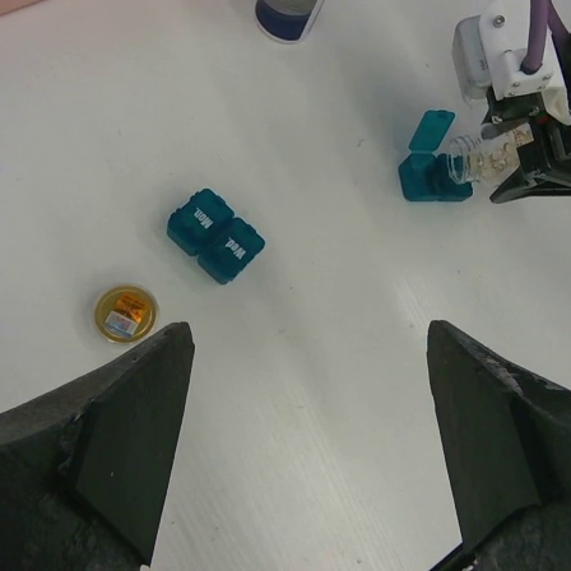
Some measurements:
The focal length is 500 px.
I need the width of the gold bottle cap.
36 mm.
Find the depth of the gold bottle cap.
302 mm.
